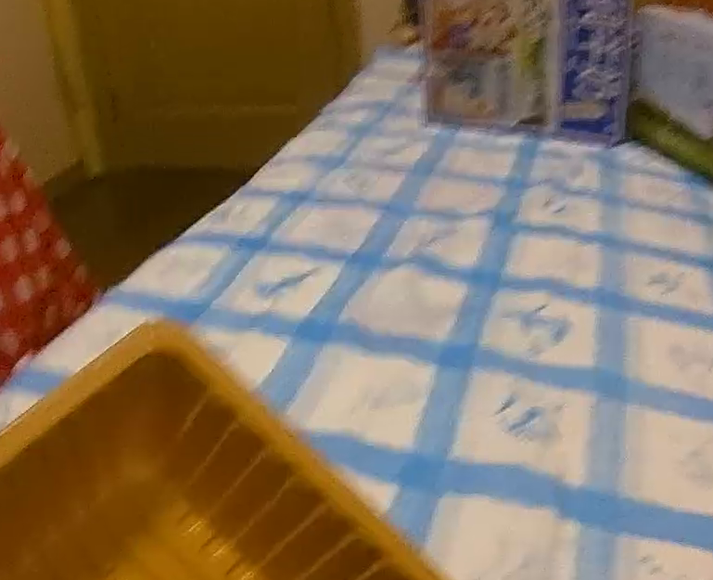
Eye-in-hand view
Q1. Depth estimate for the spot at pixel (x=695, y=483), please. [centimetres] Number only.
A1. 38.0

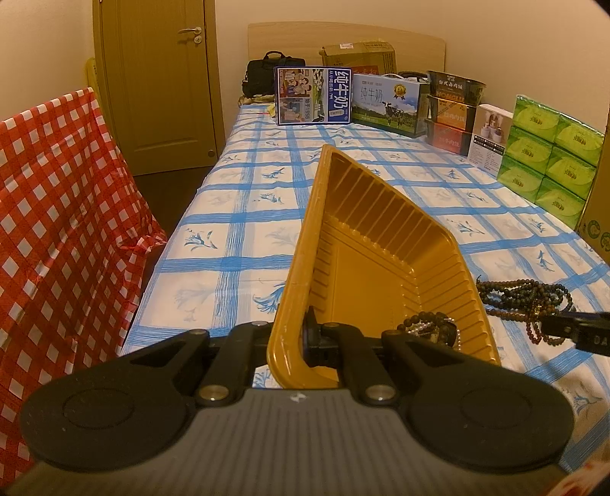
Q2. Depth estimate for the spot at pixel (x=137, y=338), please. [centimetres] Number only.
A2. 25.1

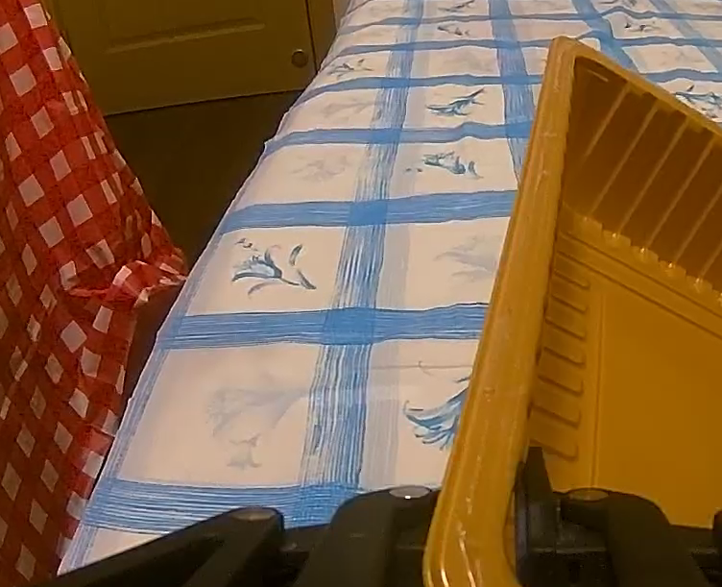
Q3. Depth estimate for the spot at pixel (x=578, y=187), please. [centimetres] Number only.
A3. 31.2

